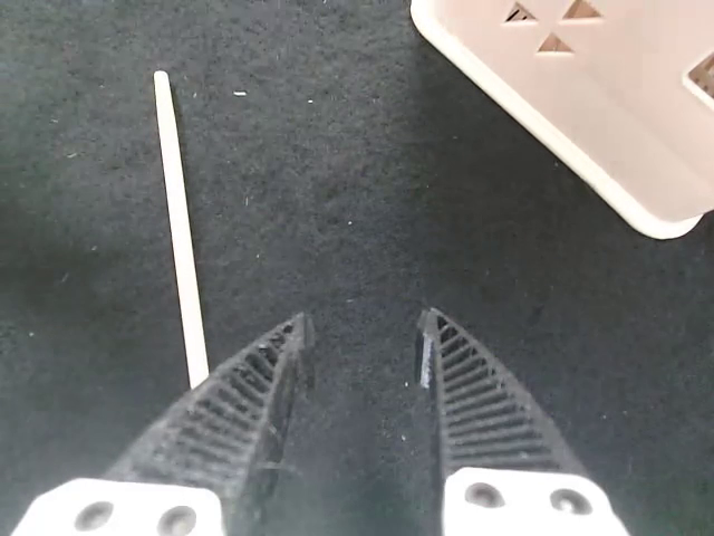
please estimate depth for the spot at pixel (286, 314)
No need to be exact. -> Roughly 0.17 m from the viewpoint.
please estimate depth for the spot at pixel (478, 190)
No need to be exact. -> Roughly 0.19 m from the viewpoint.
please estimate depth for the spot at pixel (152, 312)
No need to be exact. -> Roughly 0.16 m from the viewpoint.
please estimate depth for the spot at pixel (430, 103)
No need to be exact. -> Roughly 0.20 m from the viewpoint.
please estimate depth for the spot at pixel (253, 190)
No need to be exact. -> Roughly 0.17 m from the viewpoint.
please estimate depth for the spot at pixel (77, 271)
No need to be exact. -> Roughly 0.16 m from the viewpoint.
